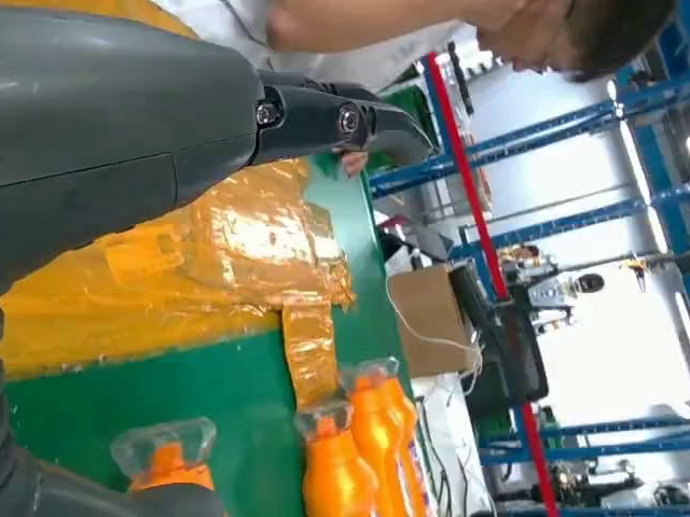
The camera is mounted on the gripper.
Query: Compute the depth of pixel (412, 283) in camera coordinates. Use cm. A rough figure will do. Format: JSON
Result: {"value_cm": 85}
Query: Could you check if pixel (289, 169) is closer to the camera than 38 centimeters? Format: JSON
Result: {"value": false}
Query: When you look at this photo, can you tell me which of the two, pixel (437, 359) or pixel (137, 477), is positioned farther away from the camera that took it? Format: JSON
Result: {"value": "pixel (437, 359)"}
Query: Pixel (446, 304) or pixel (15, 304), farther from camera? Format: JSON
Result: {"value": "pixel (446, 304)"}
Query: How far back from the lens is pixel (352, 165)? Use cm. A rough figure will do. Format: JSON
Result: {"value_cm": 79}
